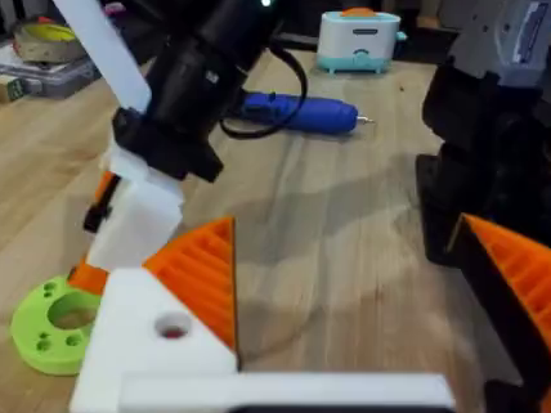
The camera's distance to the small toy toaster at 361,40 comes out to 83cm.
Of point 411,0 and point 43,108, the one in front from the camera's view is point 43,108.
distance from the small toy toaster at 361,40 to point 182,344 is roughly 80cm
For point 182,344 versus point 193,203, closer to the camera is point 182,344.
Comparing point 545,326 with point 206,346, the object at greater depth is point 545,326.
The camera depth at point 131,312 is 13cm.
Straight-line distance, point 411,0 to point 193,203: 222cm.
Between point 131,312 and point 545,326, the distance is 13cm.
